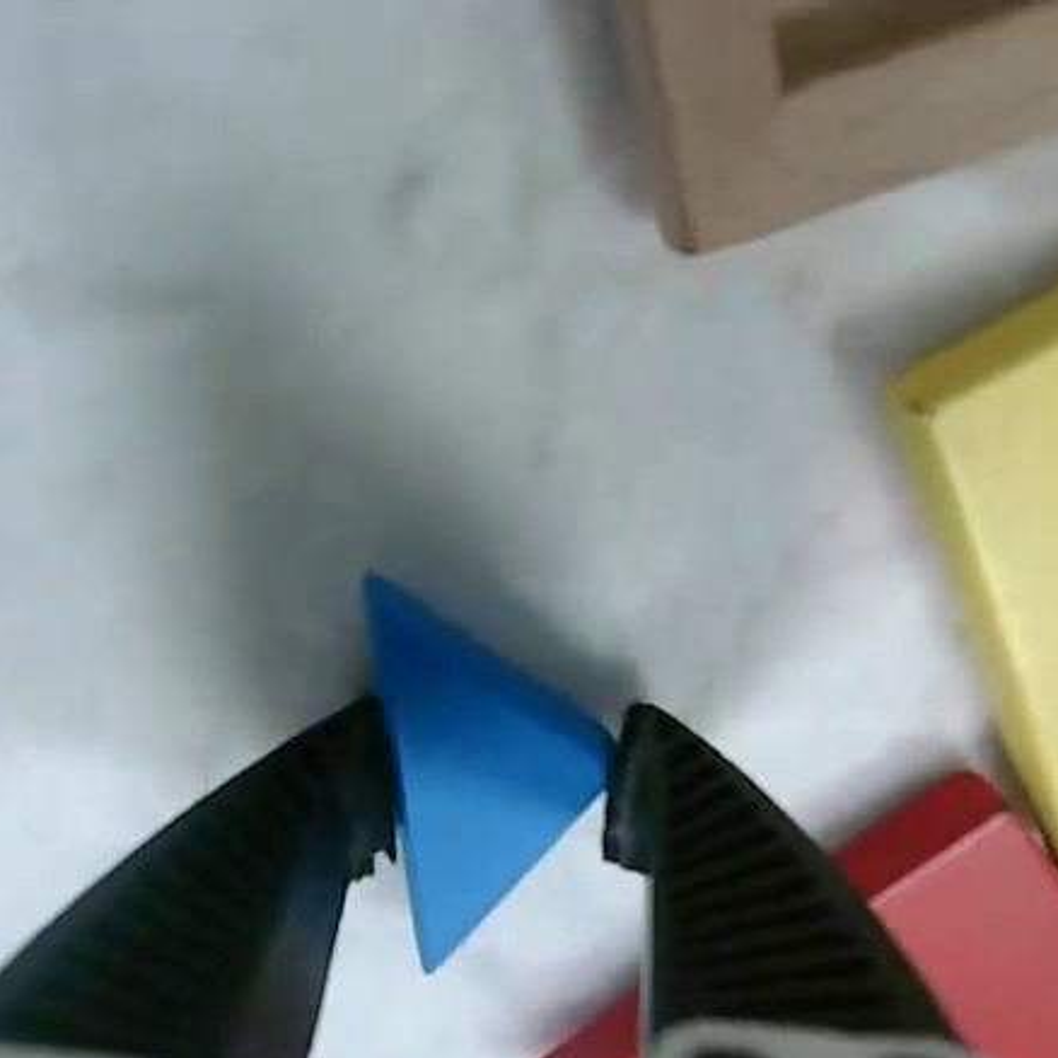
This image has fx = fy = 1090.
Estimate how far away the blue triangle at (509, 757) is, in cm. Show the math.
Real size ≈ 2.3 cm
Opposite edges: (396, 776), (613, 741)
Size in the image = √((613 - 396)² + (776 - 741)²) = 220 px
Distance from the camera = focal length × real size / size in the image = 1090 × 2.3 / 220 = 11.4 cm
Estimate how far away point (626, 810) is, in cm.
11.0
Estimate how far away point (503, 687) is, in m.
0.108
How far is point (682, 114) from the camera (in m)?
0.085
